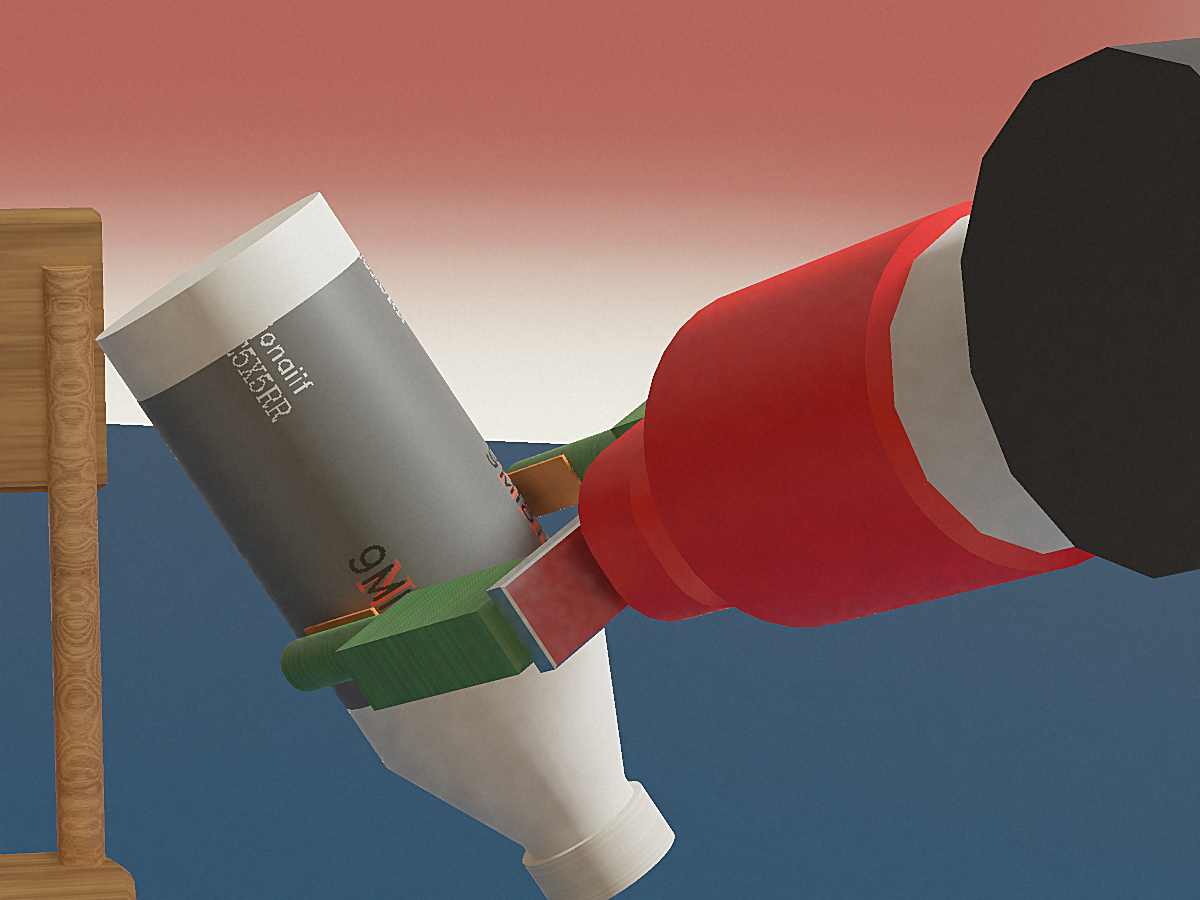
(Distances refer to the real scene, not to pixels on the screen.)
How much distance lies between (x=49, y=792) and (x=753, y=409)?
2.934 meters

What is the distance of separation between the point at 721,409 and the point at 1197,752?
308.9 cm

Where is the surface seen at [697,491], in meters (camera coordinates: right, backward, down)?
(0.016, -0.586, 0.007)

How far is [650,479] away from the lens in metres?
0.597

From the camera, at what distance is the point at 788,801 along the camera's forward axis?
3.440 metres

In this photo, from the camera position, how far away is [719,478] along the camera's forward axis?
580mm

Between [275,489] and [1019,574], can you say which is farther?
[275,489]

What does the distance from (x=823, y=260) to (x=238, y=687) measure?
3194 millimetres

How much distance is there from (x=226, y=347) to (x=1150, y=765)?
295.0 centimetres

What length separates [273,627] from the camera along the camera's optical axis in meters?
3.927

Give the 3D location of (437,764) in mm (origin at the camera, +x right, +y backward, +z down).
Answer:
(-33, -713, 64)

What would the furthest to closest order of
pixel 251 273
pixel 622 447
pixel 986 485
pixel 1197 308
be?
1. pixel 251 273
2. pixel 622 447
3. pixel 986 485
4. pixel 1197 308

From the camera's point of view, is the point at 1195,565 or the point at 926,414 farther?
the point at 926,414

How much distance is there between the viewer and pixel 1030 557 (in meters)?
0.552

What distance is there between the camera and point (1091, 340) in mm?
485

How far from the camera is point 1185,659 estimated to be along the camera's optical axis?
387.5 cm

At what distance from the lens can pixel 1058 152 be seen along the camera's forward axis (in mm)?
485
